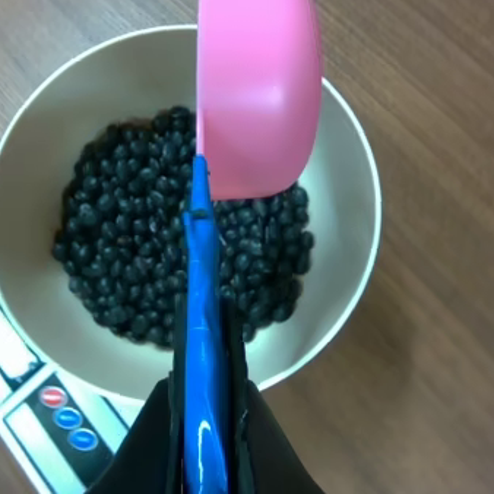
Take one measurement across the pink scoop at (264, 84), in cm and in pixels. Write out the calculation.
Physical size ≈ 3.4 cm
Edges: (198, 84), (320, 84)
Size in pixels = 320 − 198 = 122 px
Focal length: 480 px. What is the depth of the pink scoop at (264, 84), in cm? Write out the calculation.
Distance from the camera = focal length × physical size / size in pixels = 480 × 3.4 / 122 = 13.4 cm
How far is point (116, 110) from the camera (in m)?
0.250
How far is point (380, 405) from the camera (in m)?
0.267
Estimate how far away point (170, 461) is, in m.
0.065
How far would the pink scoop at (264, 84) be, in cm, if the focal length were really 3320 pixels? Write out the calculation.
Distance from the camera = focal length × physical size / size in pixels = 3320 × 3.4 / 122 = 92.5 cm
